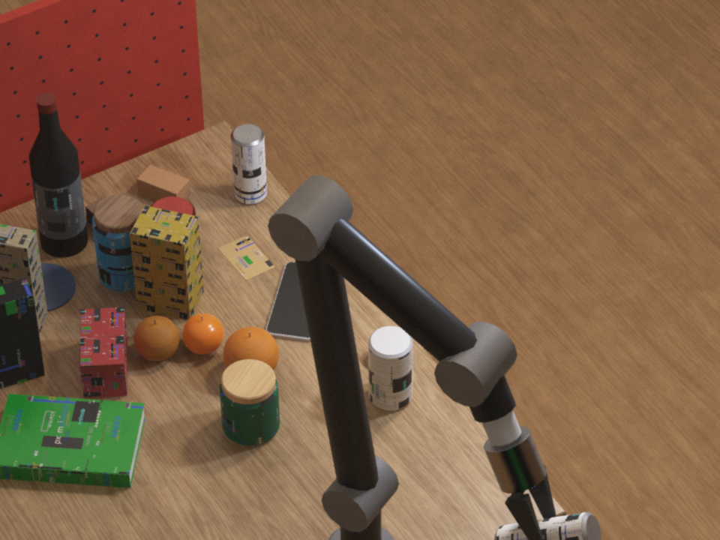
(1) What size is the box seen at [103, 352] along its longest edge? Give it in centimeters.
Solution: 14cm
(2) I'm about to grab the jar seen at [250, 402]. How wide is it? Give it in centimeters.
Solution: 8cm
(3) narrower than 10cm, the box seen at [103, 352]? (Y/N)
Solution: Y
